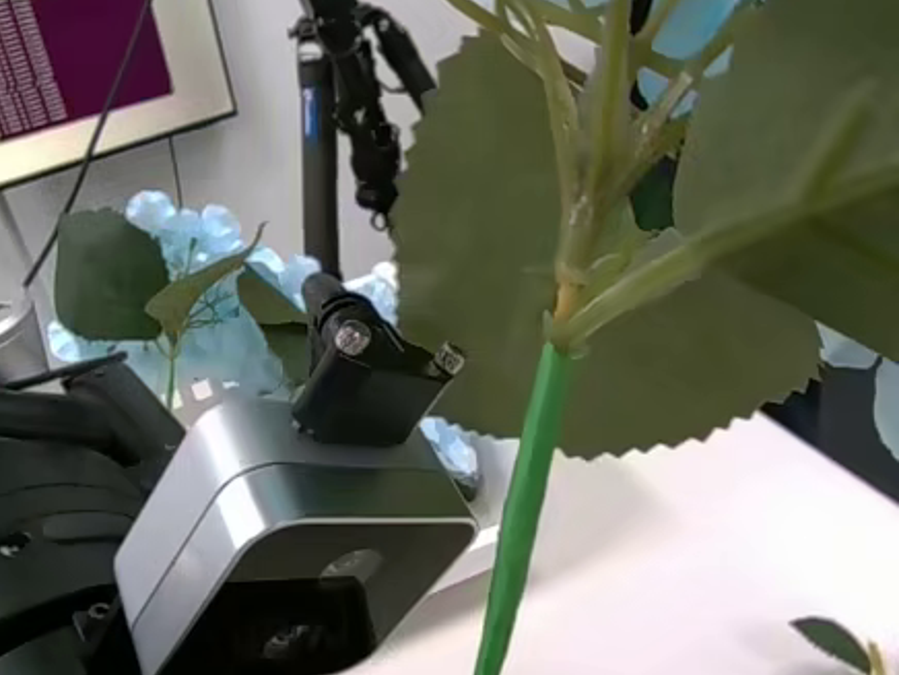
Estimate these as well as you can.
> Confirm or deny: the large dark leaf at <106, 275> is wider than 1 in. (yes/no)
Yes
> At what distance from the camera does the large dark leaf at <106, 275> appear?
56 cm, roughly.
